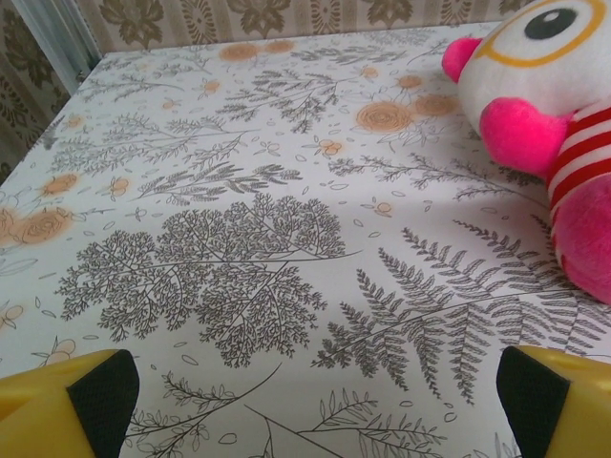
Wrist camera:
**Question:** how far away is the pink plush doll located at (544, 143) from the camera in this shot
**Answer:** Around 16.9 centimetres.

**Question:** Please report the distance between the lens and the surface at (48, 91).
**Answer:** Around 39.7 centimetres.

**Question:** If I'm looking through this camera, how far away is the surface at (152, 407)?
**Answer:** Around 15.5 centimetres.

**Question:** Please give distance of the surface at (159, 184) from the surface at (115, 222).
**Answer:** Around 3.8 centimetres.

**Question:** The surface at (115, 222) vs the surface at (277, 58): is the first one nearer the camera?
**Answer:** Yep.

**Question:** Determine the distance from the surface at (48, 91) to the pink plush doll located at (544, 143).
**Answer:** Around 46.4 centimetres.

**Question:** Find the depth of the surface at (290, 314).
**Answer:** Around 17.8 centimetres.

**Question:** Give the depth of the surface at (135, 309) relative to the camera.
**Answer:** Around 18.7 centimetres.

